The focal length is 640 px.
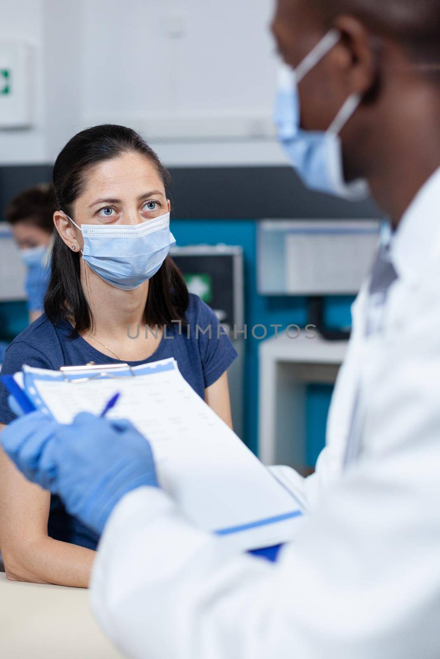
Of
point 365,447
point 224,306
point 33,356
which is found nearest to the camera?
point 365,447

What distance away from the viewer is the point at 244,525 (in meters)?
0.61

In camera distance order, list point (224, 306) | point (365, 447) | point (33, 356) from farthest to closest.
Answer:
1. point (224, 306)
2. point (33, 356)
3. point (365, 447)

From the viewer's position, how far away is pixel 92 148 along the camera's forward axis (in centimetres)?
123

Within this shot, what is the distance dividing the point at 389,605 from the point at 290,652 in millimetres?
78

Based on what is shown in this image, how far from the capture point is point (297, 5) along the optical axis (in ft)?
1.77

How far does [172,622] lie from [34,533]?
1.92 feet

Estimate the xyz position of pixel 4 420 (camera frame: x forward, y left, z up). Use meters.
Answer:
(1.04, 0.35, -0.15)

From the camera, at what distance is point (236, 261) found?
2.82 meters

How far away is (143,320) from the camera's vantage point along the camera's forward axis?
132 cm

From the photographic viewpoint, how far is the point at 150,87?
307 cm

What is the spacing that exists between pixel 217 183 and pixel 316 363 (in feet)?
3.11

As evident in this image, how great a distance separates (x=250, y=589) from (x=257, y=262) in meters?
2.47

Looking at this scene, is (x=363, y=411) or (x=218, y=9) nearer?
(x=363, y=411)

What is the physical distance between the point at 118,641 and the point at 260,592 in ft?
0.42

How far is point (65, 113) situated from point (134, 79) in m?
0.37

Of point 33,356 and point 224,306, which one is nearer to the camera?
point 33,356

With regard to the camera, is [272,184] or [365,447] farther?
[272,184]

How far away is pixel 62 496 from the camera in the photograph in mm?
623

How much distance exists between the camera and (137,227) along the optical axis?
126 cm

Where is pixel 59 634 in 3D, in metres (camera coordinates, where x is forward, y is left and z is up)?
(0.73, 0.18, -0.35)

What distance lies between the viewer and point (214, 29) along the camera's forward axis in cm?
297

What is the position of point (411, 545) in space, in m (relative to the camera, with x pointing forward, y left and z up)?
(0.43, -0.13, -0.15)
